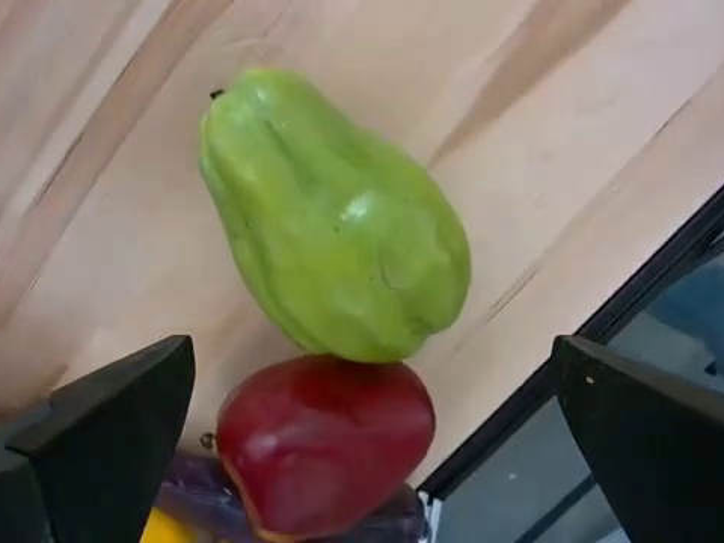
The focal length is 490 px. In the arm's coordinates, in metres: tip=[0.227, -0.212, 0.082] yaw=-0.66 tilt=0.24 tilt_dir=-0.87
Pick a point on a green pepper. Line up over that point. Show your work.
Green pepper: pixel (331, 213)
Spot straight below the gripper: (336, 288)
Gap right in the picture ≈ -0.001 m
Gap up in the picture ≈ 0.022 m
Picture right, in the arm's axes = (cos(yaw), sin(yaw)) = (cos(-0.66), sin(-0.66)) = (0.790, -0.613)
Picture up, in the arm's axes = (-sin(yaw), cos(yaw)) = (0.613, 0.790)
Move = gap right * picture right + gap up * picture up = -0.001 * (0.790, -0.613) + 0.022 * (0.613, 0.790) = (0.013, 0.018) m
Target = tip + move = (0.227, -0.212) + (0.013, 0.018) = (0.240, -0.194) m
Length of the move = sqrt(0.013^2 + 0.018^2) = 0.022 m
Lined up to begin with (within 0.02 m)? 0.022 >= 0.02, so no
